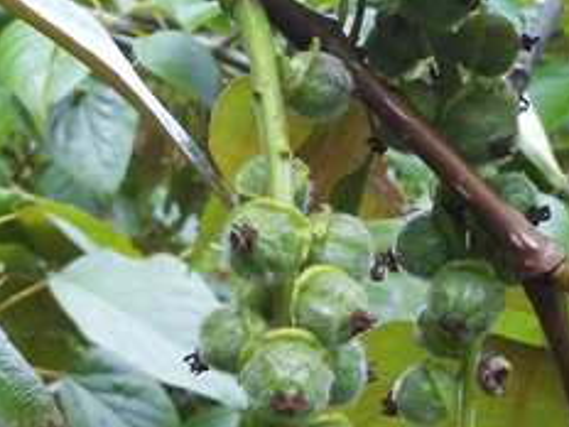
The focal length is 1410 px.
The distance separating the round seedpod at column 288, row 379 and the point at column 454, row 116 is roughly 0.061 metres.
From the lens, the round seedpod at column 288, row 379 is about 0.160 metres away.
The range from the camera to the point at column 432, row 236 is 0.207 metres.
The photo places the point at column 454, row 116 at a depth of 0.203 metres.
